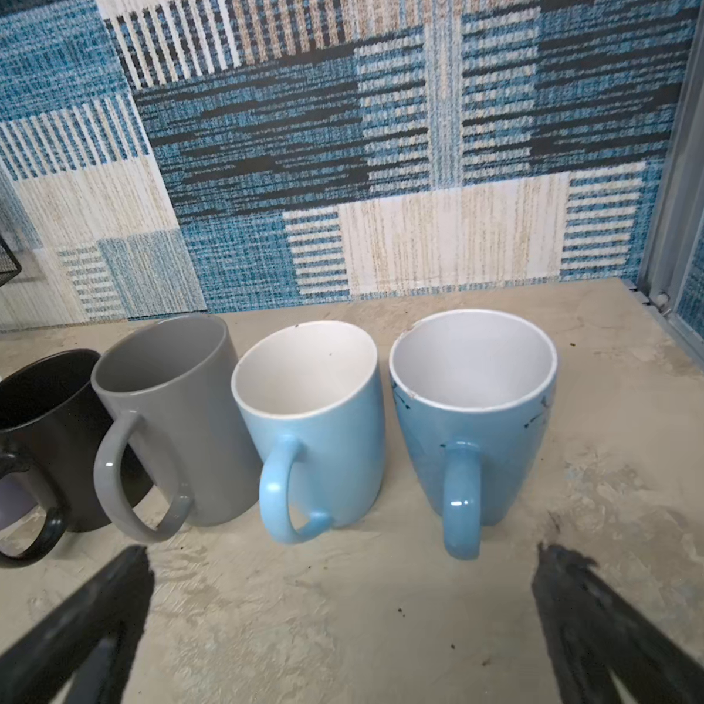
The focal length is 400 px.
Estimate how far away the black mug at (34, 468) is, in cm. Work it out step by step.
True size ≈ 13.0 cm
Endpoints: (32, 562), (37, 361)
Apparent size = sqrt((37 - 32)^2 + (562 - 361)^2) = 201 px
Distance = focal length * true size / apparent size = 400 * 13.0 / 201 = 25.9 cm
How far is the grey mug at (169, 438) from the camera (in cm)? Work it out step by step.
True size ≈ 12.2 cm
Endpoints: (144, 328), (189, 523)
Apparent size = sqrt((189 - 144)^2 + (523 - 328)^2) = 200 px
Distance = focal length * true size / apparent size = 400 * 12.2 / 200 = 24.4 cm
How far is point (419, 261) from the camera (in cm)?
49.2
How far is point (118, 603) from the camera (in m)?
0.081
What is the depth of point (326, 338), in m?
0.253
